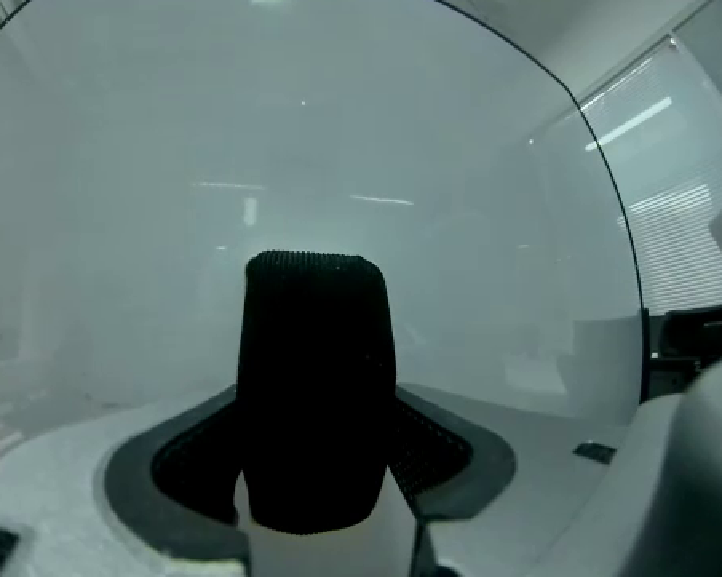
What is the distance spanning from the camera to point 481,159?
17.0cm

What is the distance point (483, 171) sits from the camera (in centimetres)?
17.0

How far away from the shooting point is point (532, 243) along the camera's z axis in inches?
7.01

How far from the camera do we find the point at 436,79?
169 mm

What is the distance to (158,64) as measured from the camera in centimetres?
10.6

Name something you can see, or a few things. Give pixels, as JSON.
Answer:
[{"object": "eraser", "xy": [313, 387]}]
